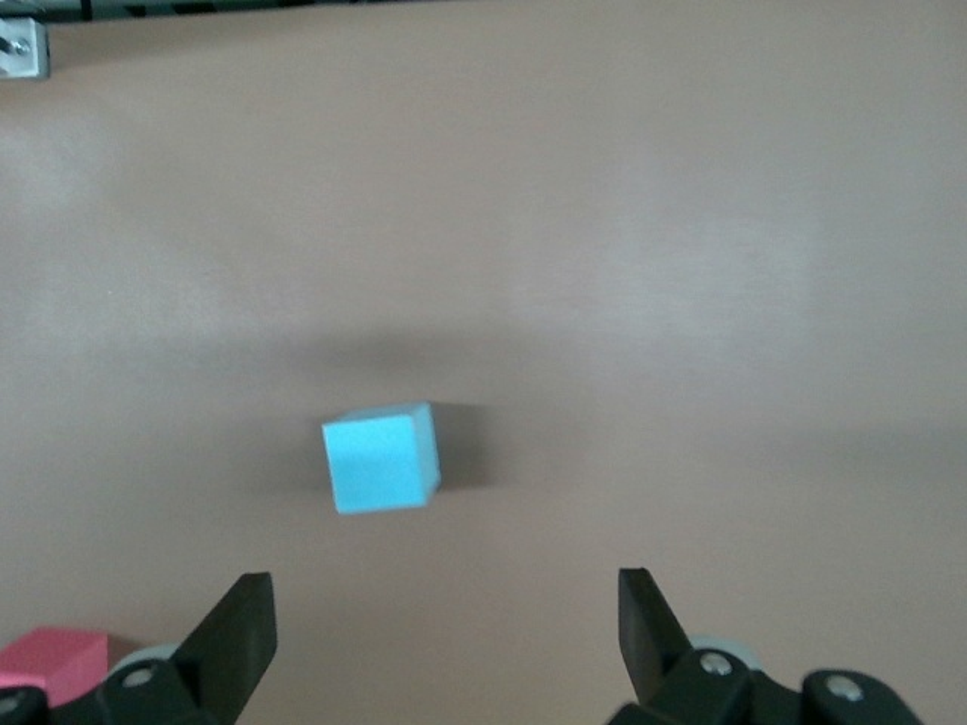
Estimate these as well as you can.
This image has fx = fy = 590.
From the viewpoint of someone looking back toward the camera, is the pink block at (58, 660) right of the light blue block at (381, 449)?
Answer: Yes
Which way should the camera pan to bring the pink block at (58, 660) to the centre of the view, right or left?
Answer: Left
